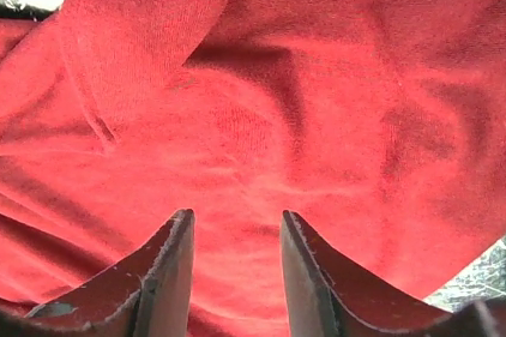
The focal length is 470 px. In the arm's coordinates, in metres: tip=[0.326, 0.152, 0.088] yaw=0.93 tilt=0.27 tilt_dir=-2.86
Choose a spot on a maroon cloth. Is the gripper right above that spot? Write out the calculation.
Maroon cloth: pixel (384, 73)
Where the gripper would land: (269, 107)
Offset right in the image ~ 0.043 m
Offset up in the image ~ 0.017 m
Image right, in the arm's axes = (cos(yaw), sin(yaw)) = (cos(0.93), sin(0.93)) = (0.598, 0.802)
Image up, in the arm's axes = (-sin(yaw), cos(yaw)) = (-0.802, 0.598)
Move = offset right * image right + offset up * image up = 0.043 * (0.598, 0.802) + 0.017 * (-0.802, 0.598) = (0.012, 0.045) m
Target = tip + move = (0.326, 0.152) + (0.012, 0.045) = (0.338, 0.197) m
Distance to move = sqrt(0.012**2 + 0.045**2) = 0.047 m
Lined up (within 0.02 m)? 0.047 >= 0.02, so no
